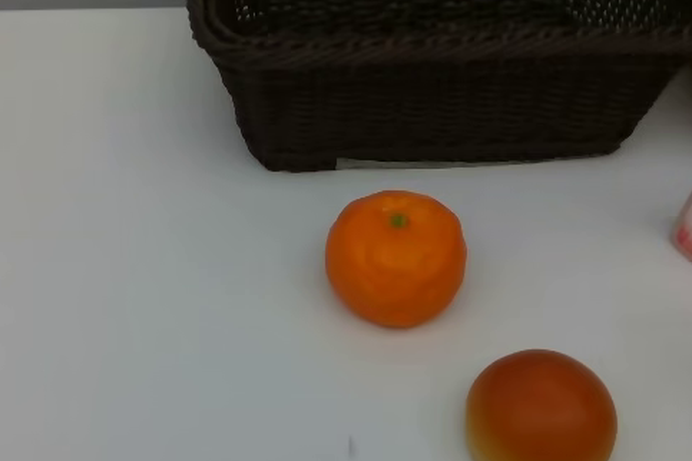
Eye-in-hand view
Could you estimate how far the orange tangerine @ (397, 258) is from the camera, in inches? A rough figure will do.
16 in
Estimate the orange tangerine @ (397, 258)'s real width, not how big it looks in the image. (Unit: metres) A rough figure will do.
0.07 m
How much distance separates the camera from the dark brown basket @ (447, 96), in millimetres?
457 mm
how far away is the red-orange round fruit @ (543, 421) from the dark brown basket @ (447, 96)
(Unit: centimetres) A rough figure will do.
19 cm
